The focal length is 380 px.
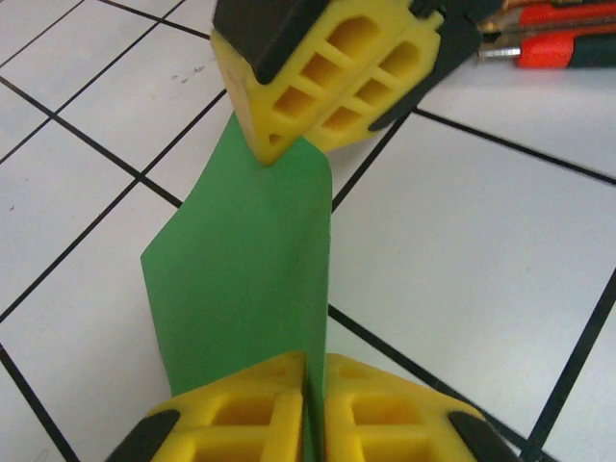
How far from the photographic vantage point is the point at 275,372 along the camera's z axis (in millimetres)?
79

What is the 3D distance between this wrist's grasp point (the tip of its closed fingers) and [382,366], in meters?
0.045

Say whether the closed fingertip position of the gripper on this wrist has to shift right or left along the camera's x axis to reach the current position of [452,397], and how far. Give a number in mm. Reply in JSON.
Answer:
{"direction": "right", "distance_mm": 45}

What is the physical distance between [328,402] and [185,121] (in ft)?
0.611

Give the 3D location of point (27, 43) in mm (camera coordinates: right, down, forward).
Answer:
(-222, -151, 300)

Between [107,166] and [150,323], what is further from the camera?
[107,166]

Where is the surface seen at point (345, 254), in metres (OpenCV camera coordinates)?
(0.015, 0.009, 0.152)

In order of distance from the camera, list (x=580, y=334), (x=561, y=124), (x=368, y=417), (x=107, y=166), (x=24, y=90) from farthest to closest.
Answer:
(x=24, y=90) > (x=107, y=166) > (x=561, y=124) > (x=580, y=334) > (x=368, y=417)

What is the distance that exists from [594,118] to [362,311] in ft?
0.410

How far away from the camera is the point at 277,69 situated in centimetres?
9.0

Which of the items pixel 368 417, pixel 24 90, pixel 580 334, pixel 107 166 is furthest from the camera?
pixel 24 90

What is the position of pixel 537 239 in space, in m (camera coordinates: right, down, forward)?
(0.084, 0.002, 0.138)

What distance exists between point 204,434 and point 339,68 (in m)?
0.086

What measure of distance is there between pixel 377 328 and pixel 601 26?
0.517 ft

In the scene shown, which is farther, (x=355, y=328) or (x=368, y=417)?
(x=355, y=328)

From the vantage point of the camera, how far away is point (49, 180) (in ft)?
0.707

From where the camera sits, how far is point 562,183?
14.6 centimetres

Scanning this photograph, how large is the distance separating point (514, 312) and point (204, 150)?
0.158 metres

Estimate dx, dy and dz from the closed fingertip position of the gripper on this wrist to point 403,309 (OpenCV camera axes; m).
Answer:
(0.034, -0.007, 0.043)

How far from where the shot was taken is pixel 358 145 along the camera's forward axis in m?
0.177

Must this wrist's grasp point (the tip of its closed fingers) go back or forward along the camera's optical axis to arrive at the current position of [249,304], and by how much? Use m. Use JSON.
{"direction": "forward", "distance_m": 0.045}

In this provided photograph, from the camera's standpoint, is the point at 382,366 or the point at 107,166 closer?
the point at 382,366

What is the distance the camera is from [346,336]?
13.7 cm

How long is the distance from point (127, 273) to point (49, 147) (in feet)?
0.388

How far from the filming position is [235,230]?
0.146m

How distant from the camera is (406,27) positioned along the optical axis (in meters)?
0.089

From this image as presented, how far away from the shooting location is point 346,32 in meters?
0.094
